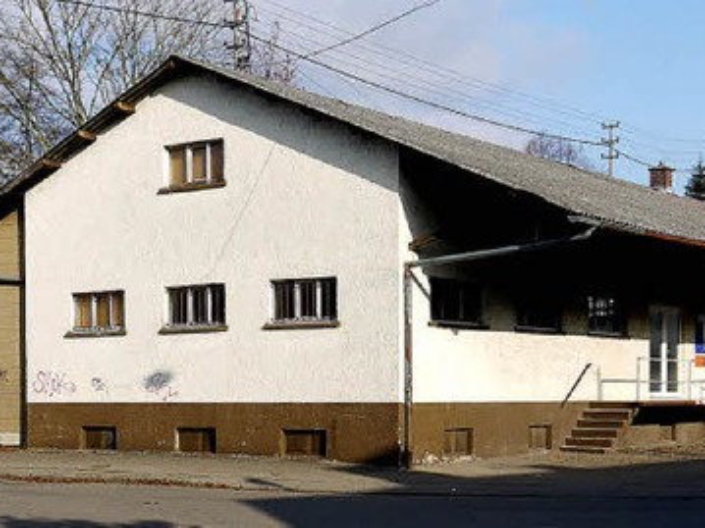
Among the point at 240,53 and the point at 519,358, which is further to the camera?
the point at 240,53

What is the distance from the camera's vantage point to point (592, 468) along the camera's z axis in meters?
22.0

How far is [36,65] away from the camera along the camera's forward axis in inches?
1701

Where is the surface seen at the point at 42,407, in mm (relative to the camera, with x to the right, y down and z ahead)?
(-5883, 2720, 26375)

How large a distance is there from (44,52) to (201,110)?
20642 millimetres

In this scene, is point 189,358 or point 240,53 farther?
point 240,53

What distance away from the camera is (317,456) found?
22700 millimetres

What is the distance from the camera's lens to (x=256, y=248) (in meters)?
23.5

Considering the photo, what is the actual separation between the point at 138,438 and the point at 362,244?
592cm

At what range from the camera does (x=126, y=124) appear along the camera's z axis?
25359 millimetres

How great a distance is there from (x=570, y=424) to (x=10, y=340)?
10.8m

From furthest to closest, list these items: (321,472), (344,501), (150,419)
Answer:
(150,419), (321,472), (344,501)

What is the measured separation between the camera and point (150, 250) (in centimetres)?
2493

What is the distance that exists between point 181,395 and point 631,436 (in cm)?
876

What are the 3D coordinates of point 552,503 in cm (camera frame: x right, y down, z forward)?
(232, 278, 1638)

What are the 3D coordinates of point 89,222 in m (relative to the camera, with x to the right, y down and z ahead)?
(-4.89, -0.77, 25.89)

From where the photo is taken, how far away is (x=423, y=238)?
72.7 feet

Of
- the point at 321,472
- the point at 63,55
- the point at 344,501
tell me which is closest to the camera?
the point at 344,501

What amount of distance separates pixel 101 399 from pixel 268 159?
567 centimetres

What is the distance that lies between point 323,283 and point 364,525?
8955 mm

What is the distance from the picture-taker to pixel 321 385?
73.9 feet

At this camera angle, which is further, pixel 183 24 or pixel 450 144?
pixel 183 24

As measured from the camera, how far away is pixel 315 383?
2259 centimetres
